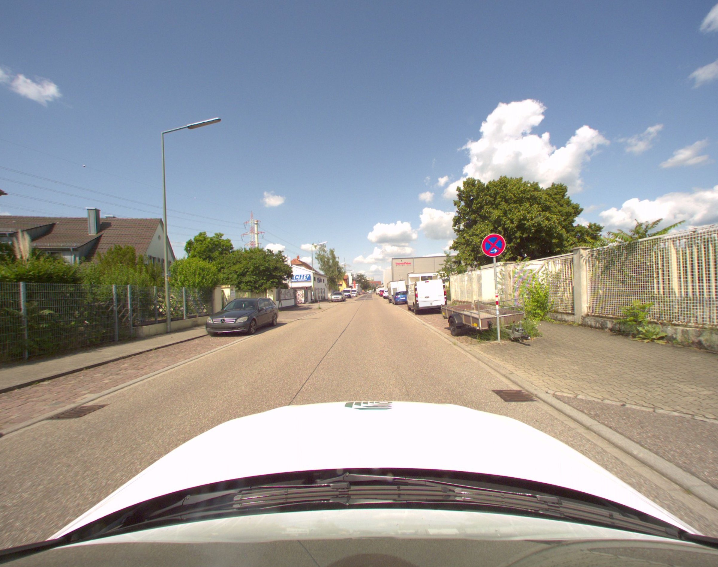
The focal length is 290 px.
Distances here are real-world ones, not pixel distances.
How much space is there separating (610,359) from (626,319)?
7.93 ft

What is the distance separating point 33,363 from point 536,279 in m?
15.5

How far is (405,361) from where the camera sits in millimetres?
6236

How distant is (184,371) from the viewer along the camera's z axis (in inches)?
247

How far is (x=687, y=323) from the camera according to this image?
5.86 metres

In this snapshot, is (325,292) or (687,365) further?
(325,292)

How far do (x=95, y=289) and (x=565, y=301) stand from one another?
16.0 m

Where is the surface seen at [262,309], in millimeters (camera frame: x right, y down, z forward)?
(-4170, 1124, 12614)

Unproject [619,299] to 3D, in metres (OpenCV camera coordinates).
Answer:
(7.00, 0.44, 7.68)

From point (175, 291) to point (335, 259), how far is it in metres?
62.8

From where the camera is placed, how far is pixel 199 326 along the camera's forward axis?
14.4m

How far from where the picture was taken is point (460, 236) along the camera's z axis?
29.8 metres

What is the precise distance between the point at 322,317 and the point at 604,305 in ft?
46.9

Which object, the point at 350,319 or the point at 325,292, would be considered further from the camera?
the point at 325,292

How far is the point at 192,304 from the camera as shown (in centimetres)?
1572

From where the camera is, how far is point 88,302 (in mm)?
9995

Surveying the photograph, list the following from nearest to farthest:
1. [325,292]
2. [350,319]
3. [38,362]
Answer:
[38,362] → [350,319] → [325,292]

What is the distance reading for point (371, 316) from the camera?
17.2 metres

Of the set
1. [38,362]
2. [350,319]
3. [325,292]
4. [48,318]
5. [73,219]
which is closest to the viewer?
[38,362]

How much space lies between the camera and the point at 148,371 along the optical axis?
6372 millimetres

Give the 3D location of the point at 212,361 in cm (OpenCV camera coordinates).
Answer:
(-363, 190, 722)

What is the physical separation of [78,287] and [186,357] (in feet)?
16.3

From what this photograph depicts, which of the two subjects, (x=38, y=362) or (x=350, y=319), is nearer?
(x=38, y=362)
